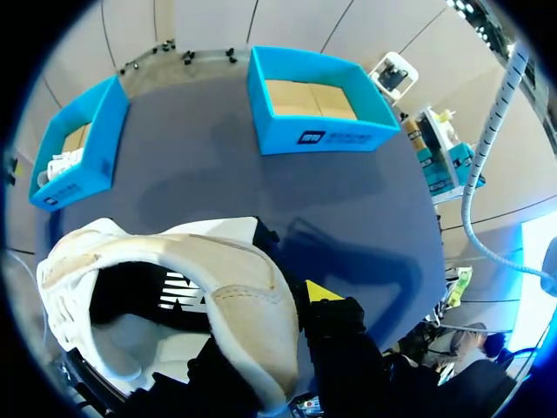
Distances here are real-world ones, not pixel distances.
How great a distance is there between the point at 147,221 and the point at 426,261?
86.7 centimetres

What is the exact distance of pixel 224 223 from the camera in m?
0.118

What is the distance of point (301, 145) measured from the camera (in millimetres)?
417

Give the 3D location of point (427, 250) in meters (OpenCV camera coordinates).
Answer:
(0.518, 0.136, 0.544)

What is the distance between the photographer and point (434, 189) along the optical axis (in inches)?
46.38

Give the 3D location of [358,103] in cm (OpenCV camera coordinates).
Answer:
(23.5, -38.7, 52.4)

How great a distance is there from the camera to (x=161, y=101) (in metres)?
0.367

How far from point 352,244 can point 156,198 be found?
48.4cm

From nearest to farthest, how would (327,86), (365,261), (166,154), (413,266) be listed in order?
(166,154), (365,261), (413,266), (327,86)

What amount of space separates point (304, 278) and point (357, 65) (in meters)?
0.692

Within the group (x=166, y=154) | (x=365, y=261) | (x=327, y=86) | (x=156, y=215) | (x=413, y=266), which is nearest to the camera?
(x=156, y=215)

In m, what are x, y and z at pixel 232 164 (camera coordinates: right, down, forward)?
(-0.134, -0.116, 0.397)

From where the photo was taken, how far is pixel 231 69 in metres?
0.457

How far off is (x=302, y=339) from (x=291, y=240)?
239 millimetres

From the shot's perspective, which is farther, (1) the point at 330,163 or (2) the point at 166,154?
(1) the point at 330,163

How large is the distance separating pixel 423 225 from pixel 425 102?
2.259m

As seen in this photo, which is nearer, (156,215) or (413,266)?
(156,215)

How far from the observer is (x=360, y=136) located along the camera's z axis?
422 mm

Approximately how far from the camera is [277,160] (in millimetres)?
432

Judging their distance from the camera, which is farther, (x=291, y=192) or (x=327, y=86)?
(x=327, y=86)

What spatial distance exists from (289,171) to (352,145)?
0.654 ft

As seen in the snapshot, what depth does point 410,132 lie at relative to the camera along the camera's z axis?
4.046 ft

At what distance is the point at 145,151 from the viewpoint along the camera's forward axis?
33.5 centimetres
